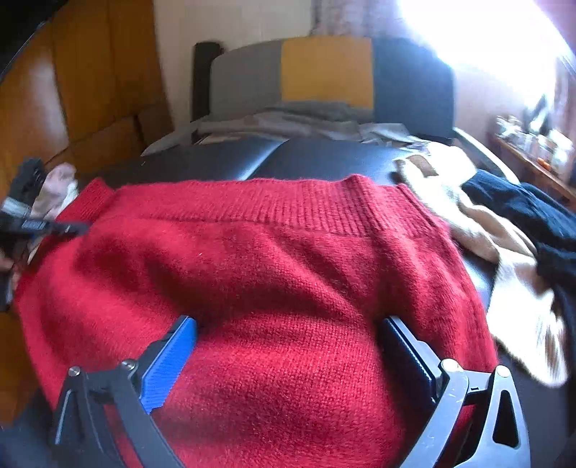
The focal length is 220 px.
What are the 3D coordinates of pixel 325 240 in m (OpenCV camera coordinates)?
(0.022, -0.007, 0.129)

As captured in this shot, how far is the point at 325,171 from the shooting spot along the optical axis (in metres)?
0.294

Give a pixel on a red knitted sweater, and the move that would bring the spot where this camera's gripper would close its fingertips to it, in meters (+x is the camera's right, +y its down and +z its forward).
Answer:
[280,259], offset (-0.005, -0.033, -0.010)

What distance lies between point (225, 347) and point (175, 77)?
67.02 inches

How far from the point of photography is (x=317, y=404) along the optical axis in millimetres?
70

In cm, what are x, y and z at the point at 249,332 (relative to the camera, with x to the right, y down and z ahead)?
(-1.8, 3.8, 10.2)

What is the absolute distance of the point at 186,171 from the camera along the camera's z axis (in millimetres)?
351

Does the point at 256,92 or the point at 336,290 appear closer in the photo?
the point at 336,290

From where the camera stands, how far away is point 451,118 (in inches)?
23.88

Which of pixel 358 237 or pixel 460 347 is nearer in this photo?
pixel 460 347

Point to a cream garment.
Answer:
(504, 259)

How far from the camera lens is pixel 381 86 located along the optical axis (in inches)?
25.20

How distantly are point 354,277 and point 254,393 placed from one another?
76mm

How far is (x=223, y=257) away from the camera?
0.124 meters

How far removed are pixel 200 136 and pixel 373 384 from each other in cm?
105.1

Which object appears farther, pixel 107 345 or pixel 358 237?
pixel 358 237

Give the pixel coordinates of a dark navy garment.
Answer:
(522,201)

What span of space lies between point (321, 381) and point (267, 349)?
0.028m

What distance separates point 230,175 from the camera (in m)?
0.312

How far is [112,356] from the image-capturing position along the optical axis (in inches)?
3.12
